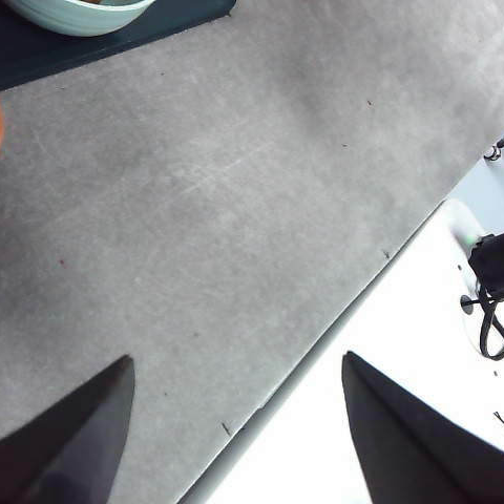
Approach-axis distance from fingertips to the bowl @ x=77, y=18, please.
19.6 centimetres forward.
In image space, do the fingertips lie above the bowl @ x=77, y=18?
No.
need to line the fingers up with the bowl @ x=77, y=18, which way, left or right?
The answer is left.
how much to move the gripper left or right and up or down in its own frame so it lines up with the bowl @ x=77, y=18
Move the gripper 9.3 centimetres left and 10.0 centimetres up.
